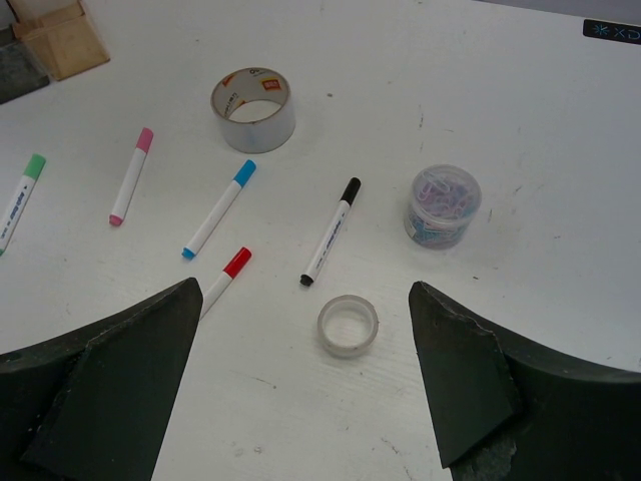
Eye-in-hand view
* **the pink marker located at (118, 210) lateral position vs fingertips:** Left 20 centimeters.
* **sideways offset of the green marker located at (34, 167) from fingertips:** Left 31 centimeters.
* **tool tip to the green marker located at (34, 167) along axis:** 26 centimeters.
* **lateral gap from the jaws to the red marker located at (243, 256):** Left 7 centimeters.
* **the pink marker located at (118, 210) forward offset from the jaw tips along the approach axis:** 20 centimeters.
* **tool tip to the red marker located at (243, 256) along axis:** 14 centimeters.
